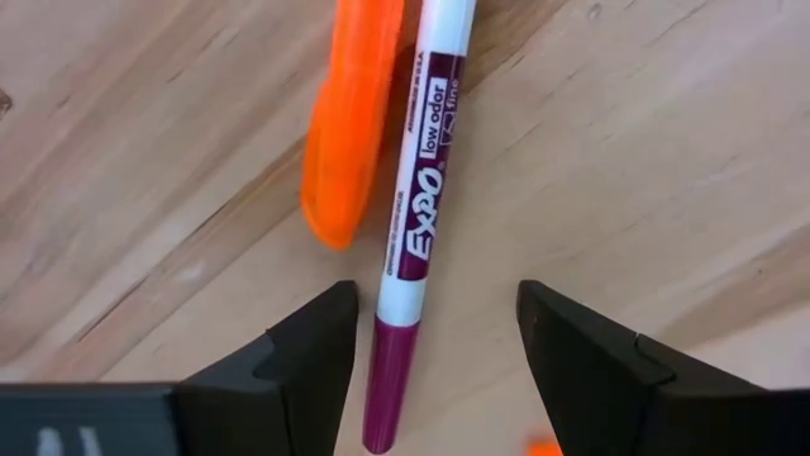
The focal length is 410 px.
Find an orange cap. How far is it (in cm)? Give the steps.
Position in the image: (344, 139)
Edges: (314, 113), (382, 126)
Span in pixels = √((382 − 314)² + (126 − 113)²) = 69 px
Real span ≈ 1.3 cm
Depth = focal length × real span ÷ span in pixels = 410 × 1.3 ÷ 69 = 7.7 cm
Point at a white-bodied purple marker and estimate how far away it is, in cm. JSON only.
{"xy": [446, 25], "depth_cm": 6.6}
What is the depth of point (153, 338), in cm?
10.2
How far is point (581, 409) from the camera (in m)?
0.077
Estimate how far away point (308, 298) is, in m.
0.096
